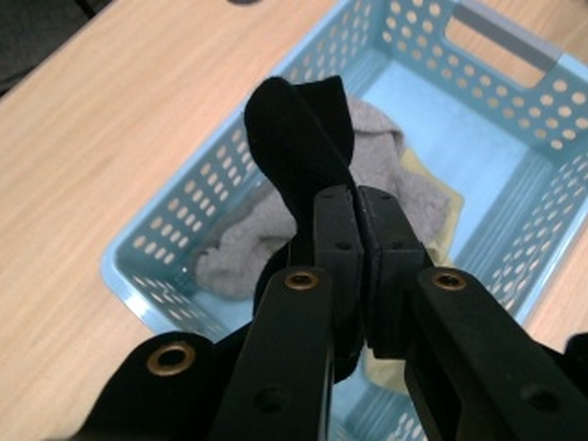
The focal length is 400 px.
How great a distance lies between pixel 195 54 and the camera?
0.368 meters

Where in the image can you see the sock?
(291, 138)

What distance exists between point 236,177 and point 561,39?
1.081 ft

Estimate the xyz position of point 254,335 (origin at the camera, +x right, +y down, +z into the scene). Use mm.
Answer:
(-6, 18, 62)

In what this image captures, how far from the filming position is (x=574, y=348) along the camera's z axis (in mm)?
59

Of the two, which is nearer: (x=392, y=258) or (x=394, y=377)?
(x=392, y=258)

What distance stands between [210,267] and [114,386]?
0.236 meters

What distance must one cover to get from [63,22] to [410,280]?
4.759 feet

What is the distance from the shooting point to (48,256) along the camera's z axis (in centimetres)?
32.5

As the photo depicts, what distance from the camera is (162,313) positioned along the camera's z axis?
22.5 centimetres

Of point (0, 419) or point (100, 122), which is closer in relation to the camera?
point (0, 419)

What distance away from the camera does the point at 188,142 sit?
34.5cm

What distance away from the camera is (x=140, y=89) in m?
0.361

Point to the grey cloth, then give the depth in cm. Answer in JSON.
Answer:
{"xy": [239, 248], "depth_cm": 28.7}

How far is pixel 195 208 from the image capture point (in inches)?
11.15

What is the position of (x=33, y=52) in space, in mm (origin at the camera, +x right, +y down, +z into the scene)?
(-736, -479, 1189)

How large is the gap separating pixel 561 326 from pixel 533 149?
0.144 m

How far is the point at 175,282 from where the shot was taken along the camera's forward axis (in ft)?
1.011

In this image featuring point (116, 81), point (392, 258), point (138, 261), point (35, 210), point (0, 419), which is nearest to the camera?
point (392, 258)
